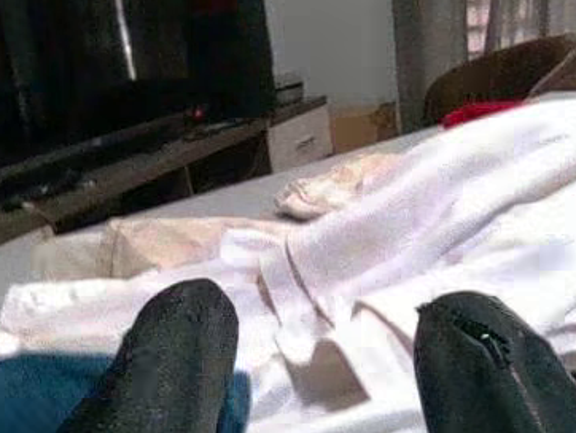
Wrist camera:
The distance between the lens and pixel (151, 331) is 8.0 cm.
The image puts pixel (166, 362) at a depth of 7.3 cm.
Measured from the camera, pixel (8, 339) sits behind pixel (416, 252) by 7.3 cm.
